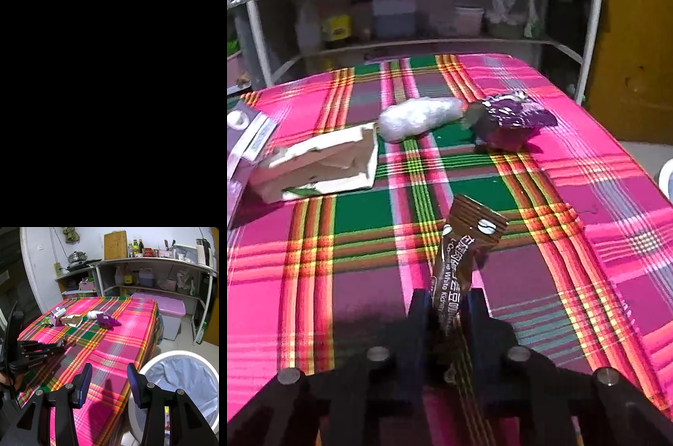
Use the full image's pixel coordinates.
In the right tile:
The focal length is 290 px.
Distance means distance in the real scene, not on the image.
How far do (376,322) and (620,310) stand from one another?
0.405 ft

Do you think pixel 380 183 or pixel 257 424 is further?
pixel 380 183

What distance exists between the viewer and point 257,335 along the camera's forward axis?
0.119 m

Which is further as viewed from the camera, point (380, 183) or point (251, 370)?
point (380, 183)

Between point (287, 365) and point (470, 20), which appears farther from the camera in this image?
point (470, 20)

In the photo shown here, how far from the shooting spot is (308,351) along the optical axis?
11.7 centimetres

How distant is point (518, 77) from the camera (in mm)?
333

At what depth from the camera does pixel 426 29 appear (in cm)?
91.2

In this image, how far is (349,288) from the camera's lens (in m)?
0.142

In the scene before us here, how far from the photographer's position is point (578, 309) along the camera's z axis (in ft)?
0.435

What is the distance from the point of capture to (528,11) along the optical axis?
0.866 meters

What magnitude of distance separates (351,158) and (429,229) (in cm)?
7.1

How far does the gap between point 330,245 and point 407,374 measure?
0.109 metres

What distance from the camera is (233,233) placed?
0.165 meters

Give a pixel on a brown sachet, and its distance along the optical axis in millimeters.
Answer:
[461, 250], 122 millimeters

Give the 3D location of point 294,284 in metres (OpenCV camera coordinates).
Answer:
(-0.085, 0.034, 0.141)

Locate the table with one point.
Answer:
[620, 193]

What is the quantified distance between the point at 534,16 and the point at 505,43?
17.1cm

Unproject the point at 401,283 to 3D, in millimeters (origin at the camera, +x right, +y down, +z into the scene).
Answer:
(-25, 30, 144)
